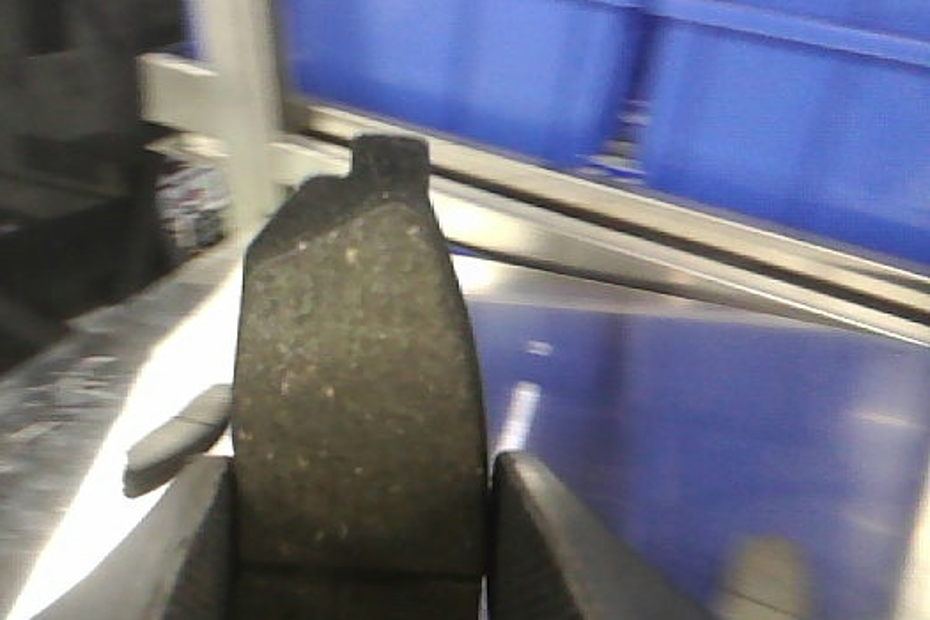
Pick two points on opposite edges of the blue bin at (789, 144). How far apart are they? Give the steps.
Real span ~ 16.1 cm
Opposite edges: (775, 220), (814, 20)
Span in pixels = sqrt((814 - 775)**2 + (220 - 20)**2) = 204 px
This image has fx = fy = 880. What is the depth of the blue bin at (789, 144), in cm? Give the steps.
Distance = focal length * real span / span in pixels = 880 * 16.1 / 204 = 69.5 cm
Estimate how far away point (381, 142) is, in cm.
14.2
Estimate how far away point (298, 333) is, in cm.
11.8
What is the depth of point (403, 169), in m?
0.137
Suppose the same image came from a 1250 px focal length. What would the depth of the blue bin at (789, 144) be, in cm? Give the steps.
Distance = focal length * real span / span in pixels = 1250 * 16.1 / 204 = 98.7 cm
